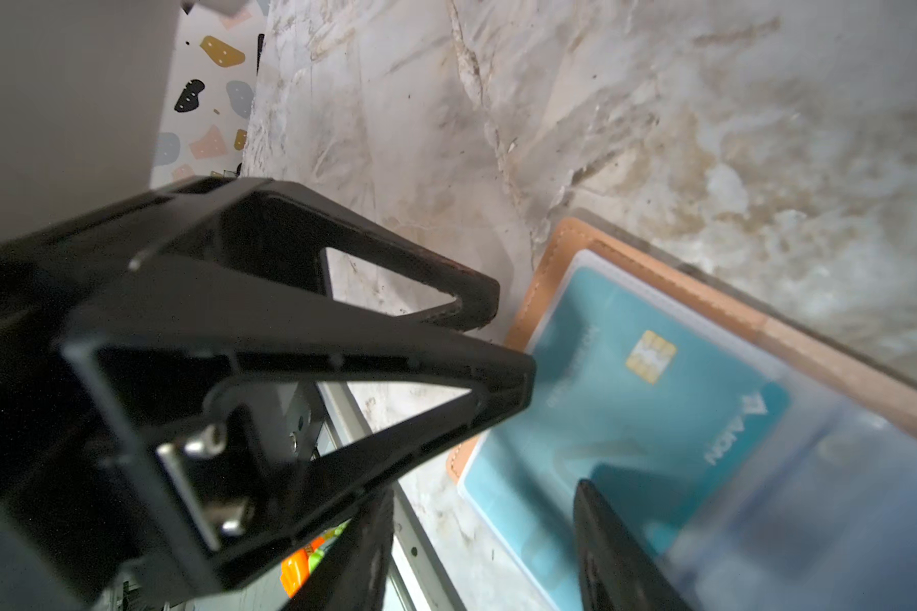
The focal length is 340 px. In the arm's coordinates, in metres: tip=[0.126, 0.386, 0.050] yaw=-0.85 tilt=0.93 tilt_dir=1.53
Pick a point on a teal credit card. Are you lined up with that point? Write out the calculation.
Teal credit card: at (659, 400)
Going straight down, the gripper lands at: (523, 480)
Error right in the image ≈ 0.040 m
Error up in the image ≈ 0.026 m
Image right, in the arm's axes = (cos(yaw), sin(yaw)) = (cos(-0.85), sin(-0.85)) = (0.660, -0.751)
Image up, in the arm's axes = (-sin(yaw), cos(yaw)) = (0.751, 0.660)
Move = error right · image right + error up · image up = 0.040 · (0.660, -0.751) + 0.026 · (0.751, 0.660) = (0.046, -0.013) m
New position = tip + move = (0.126, 0.386) + (0.046, -0.013) = (0.172, 0.373) m
Distance to move = √(0.046² + (-0.013)²) = 0.048 m
Lined up (within 0.02 m)? 0.048 ≥ 0.02, so no
